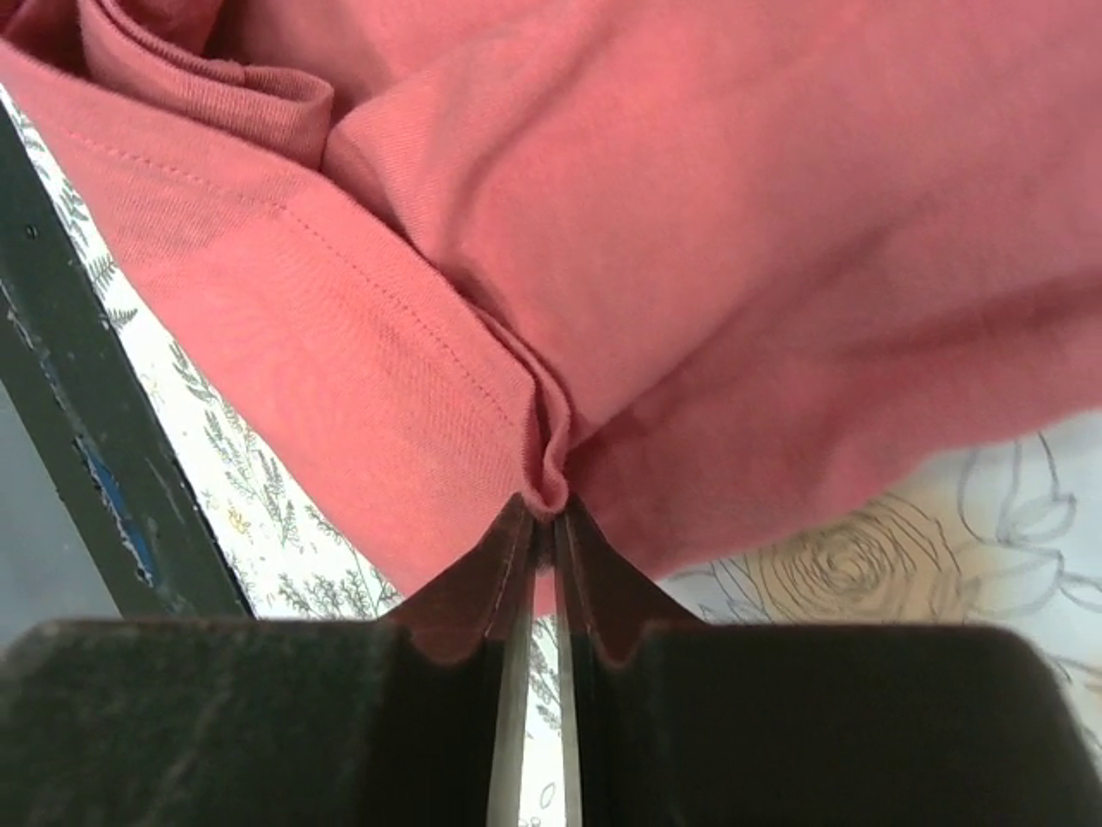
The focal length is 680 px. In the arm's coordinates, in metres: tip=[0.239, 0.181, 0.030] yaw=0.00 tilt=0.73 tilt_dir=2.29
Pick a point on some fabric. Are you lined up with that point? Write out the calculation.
Fabric: pixel (691, 266)
Where the gripper would land, going straight down: (545, 508)
Offset right in the image ≈ 0.026 m
Offset up in the image ≈ 0.052 m
Image right, in the arm's axes = (cos(yaw), sin(yaw)) = (cos(0.00), sin(0.00)) = (1.000, 0.000)
Image up, in the arm's axes = (-sin(yaw), cos(yaw)) = (0.000, 1.000)
Move = offset right × image right + offset up × image up = 0.026 × (1.000, 0.000) + 0.052 × (0.000, 1.000) = (0.026, 0.052) m
New position = tip + move = (0.239, 0.181) + (0.026, 0.052) = (0.265, 0.233) m
Distance to move = √(0.026² + 0.052²) = 0.058 m
Lined up (within 0.02 m)? 0.058 ≥ 0.02, so no
